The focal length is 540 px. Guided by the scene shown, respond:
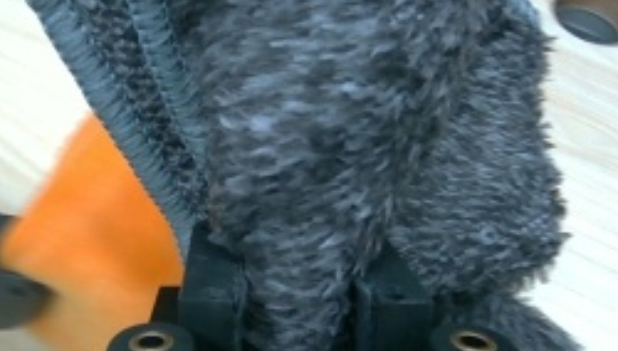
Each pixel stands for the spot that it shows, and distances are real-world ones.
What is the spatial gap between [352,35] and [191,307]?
4.3 cm

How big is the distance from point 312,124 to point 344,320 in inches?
1.17

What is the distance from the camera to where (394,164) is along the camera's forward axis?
0.084 metres

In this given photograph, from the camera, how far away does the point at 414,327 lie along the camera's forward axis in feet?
0.246

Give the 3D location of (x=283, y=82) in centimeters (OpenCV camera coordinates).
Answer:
(-0.4, -1.3, 7.6)

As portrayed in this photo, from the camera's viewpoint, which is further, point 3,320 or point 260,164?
point 3,320

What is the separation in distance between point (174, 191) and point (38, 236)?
0.072 metres

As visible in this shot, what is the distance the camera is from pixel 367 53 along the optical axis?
0.251ft

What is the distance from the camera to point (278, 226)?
7.9 cm

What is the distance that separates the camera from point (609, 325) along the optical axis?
0.241m

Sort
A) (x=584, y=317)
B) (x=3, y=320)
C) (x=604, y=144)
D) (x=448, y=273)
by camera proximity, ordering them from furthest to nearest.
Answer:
(x=604, y=144)
(x=584, y=317)
(x=3, y=320)
(x=448, y=273)

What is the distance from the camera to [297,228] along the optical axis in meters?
0.079

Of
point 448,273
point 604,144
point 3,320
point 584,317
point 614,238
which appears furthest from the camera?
point 604,144

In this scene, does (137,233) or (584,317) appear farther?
(584,317)

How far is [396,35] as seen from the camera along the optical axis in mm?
77

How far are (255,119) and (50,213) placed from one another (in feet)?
0.302

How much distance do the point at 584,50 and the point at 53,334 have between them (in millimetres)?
316

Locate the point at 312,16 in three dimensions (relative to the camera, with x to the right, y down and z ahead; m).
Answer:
(0.000, -0.022, 0.076)

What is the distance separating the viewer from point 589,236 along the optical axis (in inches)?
10.41

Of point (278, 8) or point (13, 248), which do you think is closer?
point (278, 8)

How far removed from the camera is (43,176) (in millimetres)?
250

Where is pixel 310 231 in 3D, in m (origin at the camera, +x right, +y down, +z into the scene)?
(0.000, 0.008, 0.079)
